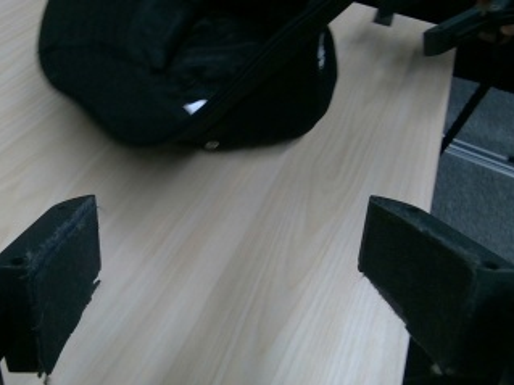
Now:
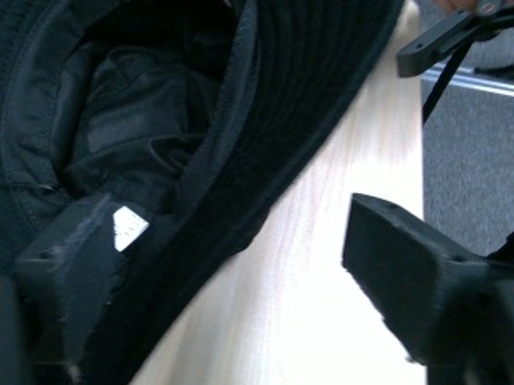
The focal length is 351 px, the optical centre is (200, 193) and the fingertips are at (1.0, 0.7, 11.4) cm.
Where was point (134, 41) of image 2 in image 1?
[229, 7]
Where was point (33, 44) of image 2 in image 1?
out of view
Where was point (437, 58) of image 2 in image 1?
[453, 42]
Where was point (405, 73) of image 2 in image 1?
[429, 51]
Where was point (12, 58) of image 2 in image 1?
out of view
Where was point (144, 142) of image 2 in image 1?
[226, 65]
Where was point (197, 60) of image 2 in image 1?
[274, 28]
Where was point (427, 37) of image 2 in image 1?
[448, 22]
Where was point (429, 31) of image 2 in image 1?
[451, 19]
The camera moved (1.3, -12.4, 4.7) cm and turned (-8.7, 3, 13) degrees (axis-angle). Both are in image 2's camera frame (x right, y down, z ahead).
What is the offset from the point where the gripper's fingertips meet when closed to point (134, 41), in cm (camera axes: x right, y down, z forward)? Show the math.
Match in image 1: (229, 7)
Lens distortion: small
Corrected for the turn = (229, 7) rotated by (8.7, -3, -13) degrees = (159, -67)
Shift in y = -67 - 41 = -108 px
Pixels from centre = -67 - 193 = -260 px
Depth = (focal length * move down - pixels from centre * move ahead) / shift = (351 * (-12.4) - (-260) * 4.7) / (-108) = (-4352.4 - (-1222)) / (-108) = -3130.4 / (-108) = 29.0 cm
Right of the camera ≈ -5.4 cm
Down from the camera ≈ -12.7 cm
Offset = (right, down, depth) - fingertips = (-5.4, -12.7, 29.0) - (1.0, 0.7, 11.4) = (-6.4, -13.4, 17.6) cm
Would the fingertips close on that exact spot? no
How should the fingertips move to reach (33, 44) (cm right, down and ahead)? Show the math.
Match in image 1: out of view, so can't triangulate
Depth ≈ 24.4 cm
Right of the camera ≈ -11.7 cm
Down from the camera ≈ -10.5 cm
Offset = (right, down, depth) - fingertips = (-11.7, -10.5, 24.4) - (1.0, 0.7, 11.4) = (-12.7, -11.2, 13.0) cm
Would the fingertips close on that exact spot? no
